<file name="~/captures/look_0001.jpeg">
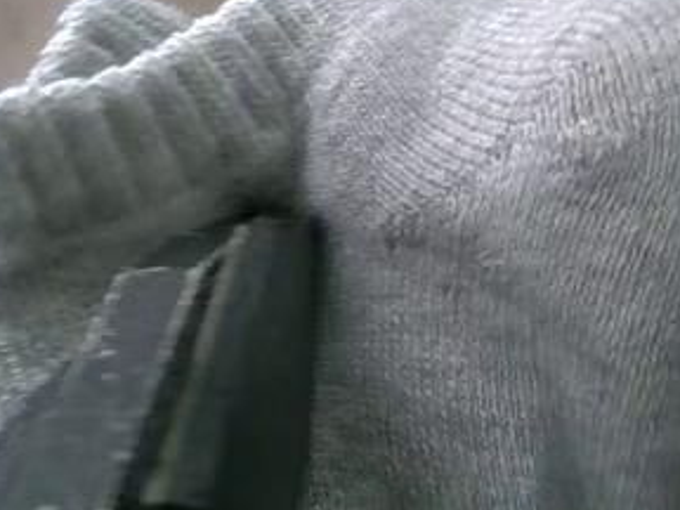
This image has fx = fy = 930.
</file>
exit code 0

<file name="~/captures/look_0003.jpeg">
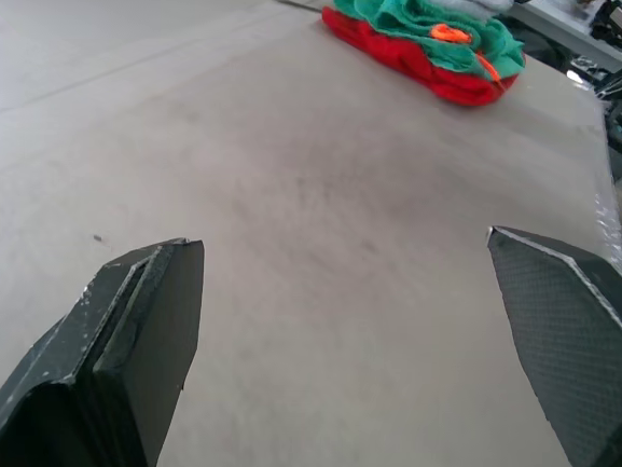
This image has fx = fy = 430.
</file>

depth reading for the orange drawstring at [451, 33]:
37.6 cm.
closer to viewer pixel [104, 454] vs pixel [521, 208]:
Pixel [104, 454].
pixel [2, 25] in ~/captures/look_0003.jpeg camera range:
25.0 cm.
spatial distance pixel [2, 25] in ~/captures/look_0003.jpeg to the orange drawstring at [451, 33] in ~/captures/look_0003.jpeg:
34.0 cm.
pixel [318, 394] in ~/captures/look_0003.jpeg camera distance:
16.0 cm.
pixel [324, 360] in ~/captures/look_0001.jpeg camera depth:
9.7 cm.
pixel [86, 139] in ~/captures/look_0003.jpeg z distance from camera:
20.7 cm.
